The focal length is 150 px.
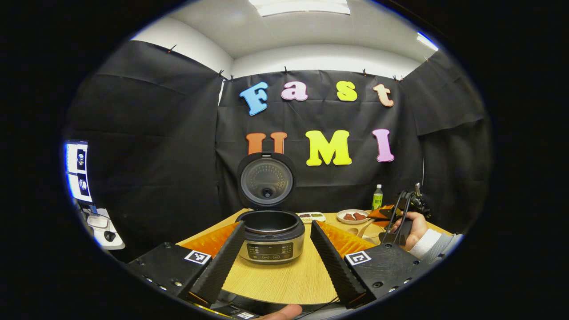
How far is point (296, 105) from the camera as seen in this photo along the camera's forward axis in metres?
1.089

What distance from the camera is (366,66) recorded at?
3.329 ft

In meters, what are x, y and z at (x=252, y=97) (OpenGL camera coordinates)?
(-0.279, 0.653, -1.129)

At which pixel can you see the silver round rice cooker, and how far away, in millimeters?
(271,235), 323 millimeters

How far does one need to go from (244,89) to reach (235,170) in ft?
2.848

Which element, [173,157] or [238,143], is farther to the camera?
[238,143]

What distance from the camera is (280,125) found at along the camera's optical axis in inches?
42.98

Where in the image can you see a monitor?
[76,171]

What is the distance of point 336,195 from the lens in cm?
97.6

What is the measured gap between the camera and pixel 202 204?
0.905 meters

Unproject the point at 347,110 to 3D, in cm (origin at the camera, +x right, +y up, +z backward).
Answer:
(52.8, 48.0, -102.3)

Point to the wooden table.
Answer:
(289, 278)

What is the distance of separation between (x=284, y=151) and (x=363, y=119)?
723 mm

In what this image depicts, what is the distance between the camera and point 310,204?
0.997m

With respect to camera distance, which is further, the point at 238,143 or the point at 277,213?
the point at 238,143

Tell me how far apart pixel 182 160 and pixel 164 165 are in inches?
5.82

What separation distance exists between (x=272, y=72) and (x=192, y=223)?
164.3 cm

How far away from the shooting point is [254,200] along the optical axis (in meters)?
0.517

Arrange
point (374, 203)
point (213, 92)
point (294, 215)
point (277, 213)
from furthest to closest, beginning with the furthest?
point (213, 92) > point (374, 203) > point (277, 213) > point (294, 215)

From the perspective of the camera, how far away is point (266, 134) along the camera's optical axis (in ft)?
3.591
